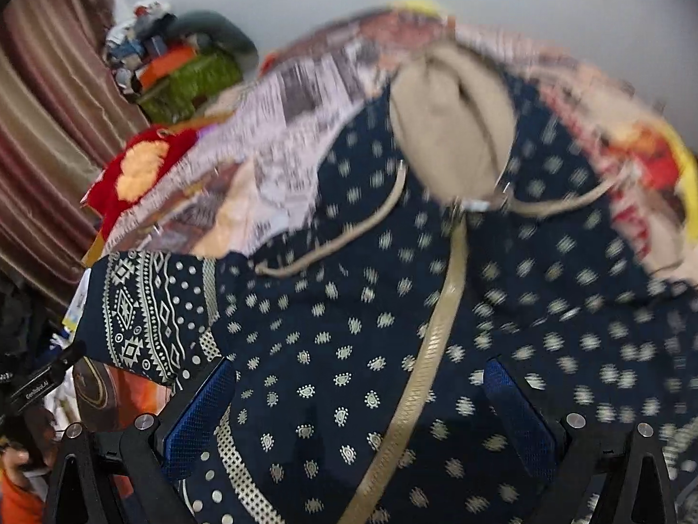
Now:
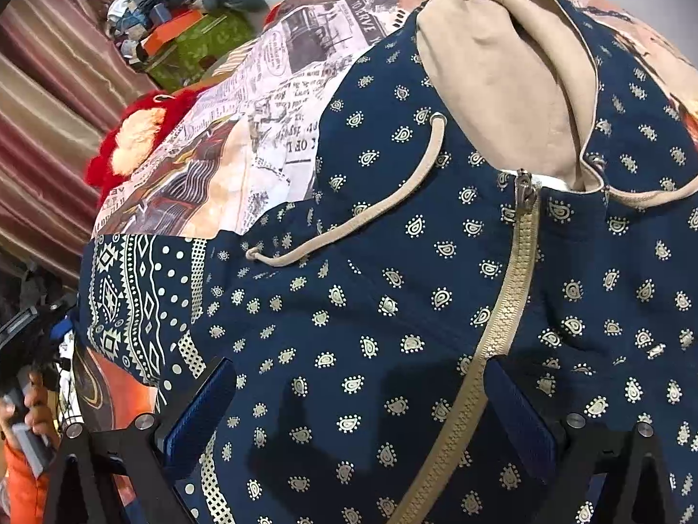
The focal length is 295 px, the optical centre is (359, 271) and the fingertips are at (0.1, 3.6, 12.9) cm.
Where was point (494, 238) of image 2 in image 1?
[439, 246]
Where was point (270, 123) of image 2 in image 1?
[272, 166]
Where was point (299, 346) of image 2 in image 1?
[302, 330]
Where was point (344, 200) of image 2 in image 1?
[336, 223]
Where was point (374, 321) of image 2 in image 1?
[358, 306]
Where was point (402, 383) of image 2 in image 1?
[380, 347]
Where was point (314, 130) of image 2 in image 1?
[310, 174]
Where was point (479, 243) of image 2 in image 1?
[429, 250]
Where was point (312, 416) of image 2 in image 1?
[313, 378]
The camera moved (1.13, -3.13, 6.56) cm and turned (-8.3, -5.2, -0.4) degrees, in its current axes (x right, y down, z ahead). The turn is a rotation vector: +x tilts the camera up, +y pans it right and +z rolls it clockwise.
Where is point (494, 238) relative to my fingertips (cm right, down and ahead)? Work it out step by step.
Same point in image 1: (439, 246)
Lens distortion: small
Without the rotation = (439, 246) rotated by (8.3, 5.2, 0.4) degrees = (471, 201)
Shift in y = 201 − 238 = -37 px
Pixels from centre = 201 − 271 = -70 px
Depth = (focal length × move down − pixels from centre × move ahead) / shift = (295 × (-3.13) − (-70) × 6.56) / (-37) = (-923.35 − (-459.2)) / (-37) = -464.15 / (-37) = 12.5 cm
Right of the camera ≈ 6.2 cm
Down from the camera ≈ -1.5 cm
Offset = (right, down, depth) − fingertips = (6.2, -1.5, 12.5) − (0.1, 3.6, 12.9) = (6.1, -5.1, -0.4) cm
Would the fingertips close on that exact spot? no
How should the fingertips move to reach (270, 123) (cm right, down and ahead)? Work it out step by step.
Same point in image 1: (272, 166)
Lens distortion: too large to triangulate
Depth ≈ 25.2 cm
Right of the camera ≈ -8.6 cm
Down from the camera ≈ -14.4 cm
Offset = (right, down, depth) − fingertips = (-8.6, -14.4, 25.2) − (0.1, 3.6, 12.9) = (-8.7, -18.0, 12.3) cm
Would the fingertips close on that exact spot? no
